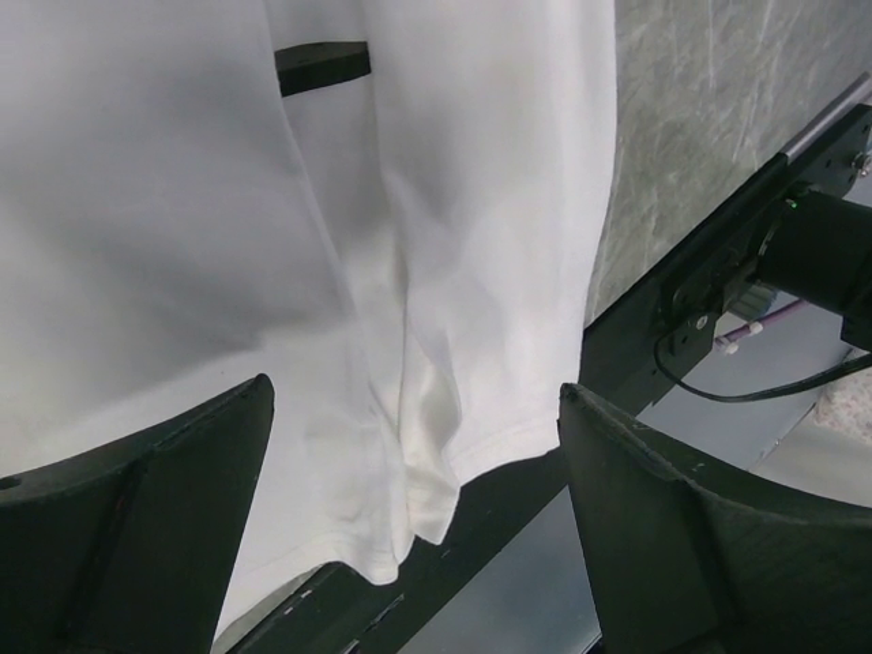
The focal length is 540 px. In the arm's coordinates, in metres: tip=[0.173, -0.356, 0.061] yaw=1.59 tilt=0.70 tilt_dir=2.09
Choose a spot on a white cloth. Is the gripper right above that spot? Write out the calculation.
White cloth: at (376, 244)
Spot straight below the gripper: (333, 320)
Gap right in the picture ≈ 0.018 m
Gap up in the picture ≈ 0.023 m
Picture right, in the arm's axes = (cos(yaw), sin(yaw)) = (cos(1.59), sin(1.59)) = (-0.019, 1.000)
Picture up, in the arm's axes = (-sin(yaw), cos(yaw)) = (-1.000, -0.019)
Move = gap right * picture right + gap up * picture up = 0.018 * (-0.019, 1.000) + 0.023 * (-1.000, -0.019) = (-0.023, 0.018) m
Goal = tip + move = (0.173, -0.356) + (-0.023, 0.018) = (0.150, -0.338) m
Length of the move = sqrt((-0.023)^2 + 0.018^2) = 0.029 m
Lined up (within 0.02 m)? 0.029 >= 0.02, so no
